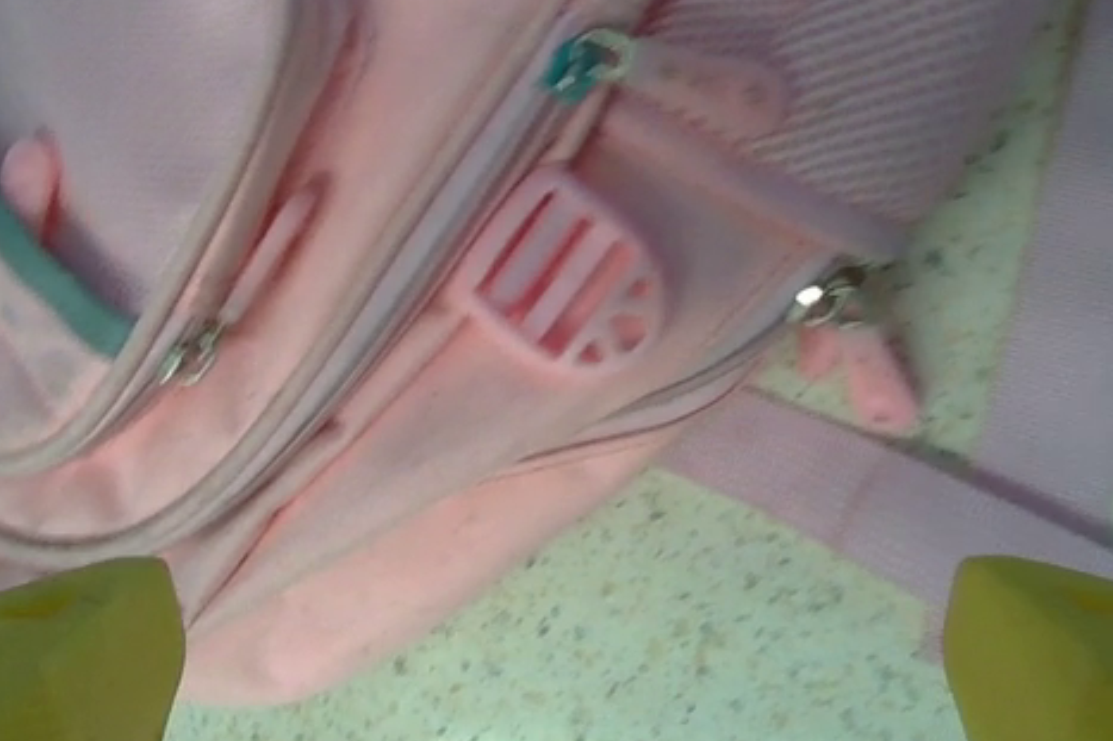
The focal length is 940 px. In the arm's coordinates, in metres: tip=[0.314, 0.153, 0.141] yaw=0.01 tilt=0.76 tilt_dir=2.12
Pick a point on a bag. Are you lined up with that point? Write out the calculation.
Bag: at (322, 139)
Where the gripper would land if lowered vertically: (812, 499)
Offset right in the image ≈ -0.078 m
Offset up in the image ≈ 0.074 m
Image right, in the arm's axes = (cos(yaw), sin(yaw)) = (cos(0.01), sin(0.01)) = (1.000, 0.010)
Image up, in the arm's axes = (-sin(yaw), cos(yaw)) = (-0.010, 1.000)
Move = offset right × image right + offset up × image up = -0.078 × (1.000, 0.010) + 0.074 × (-0.010, 1.000) = (-0.079, 0.073) m
Goal = tip + move = (0.314, 0.153) + (-0.079, 0.073) = (0.235, 0.226) m
Distance to move = √((-0.079)² + 0.073²) = 0.108 m
Lined up (within 0.02 m)? 0.108 ≥ 0.02, so no
